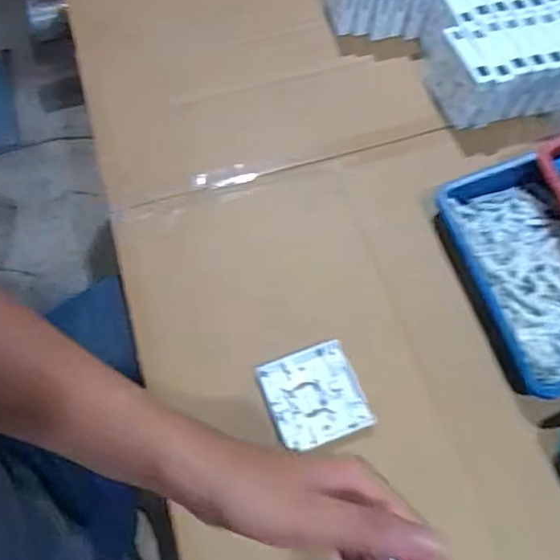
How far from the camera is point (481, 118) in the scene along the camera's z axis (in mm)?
703

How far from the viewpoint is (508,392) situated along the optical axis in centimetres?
58.6

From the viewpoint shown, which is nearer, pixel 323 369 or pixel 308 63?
pixel 323 369

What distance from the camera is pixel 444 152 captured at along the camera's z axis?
70.3 cm

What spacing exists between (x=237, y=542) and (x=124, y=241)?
1.045 ft

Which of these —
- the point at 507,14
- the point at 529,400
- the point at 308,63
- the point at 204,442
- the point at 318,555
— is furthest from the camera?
the point at 308,63

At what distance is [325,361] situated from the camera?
1.929 ft

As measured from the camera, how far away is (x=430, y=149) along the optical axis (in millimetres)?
704

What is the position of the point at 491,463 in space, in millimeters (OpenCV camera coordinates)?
(196, 170, 575)

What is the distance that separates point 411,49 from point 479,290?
1.143 ft

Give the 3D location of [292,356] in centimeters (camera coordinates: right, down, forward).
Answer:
(1.1, 7.5, 58.4)

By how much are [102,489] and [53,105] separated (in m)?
1.382

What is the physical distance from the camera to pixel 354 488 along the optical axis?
1.064ft

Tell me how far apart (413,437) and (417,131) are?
357 mm

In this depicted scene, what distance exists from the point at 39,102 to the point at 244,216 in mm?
1244

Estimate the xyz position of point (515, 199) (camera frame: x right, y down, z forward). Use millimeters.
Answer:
(255, -89, 649)

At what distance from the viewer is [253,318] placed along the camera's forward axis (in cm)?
61.1

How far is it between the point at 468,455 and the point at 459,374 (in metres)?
0.075

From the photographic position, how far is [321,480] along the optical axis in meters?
0.327

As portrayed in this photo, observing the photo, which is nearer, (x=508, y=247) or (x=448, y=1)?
(x=508, y=247)

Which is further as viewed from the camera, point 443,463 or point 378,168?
point 378,168

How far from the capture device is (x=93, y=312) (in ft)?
2.080

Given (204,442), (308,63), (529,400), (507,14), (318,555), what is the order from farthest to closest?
(308,63)
(507,14)
(529,400)
(318,555)
(204,442)
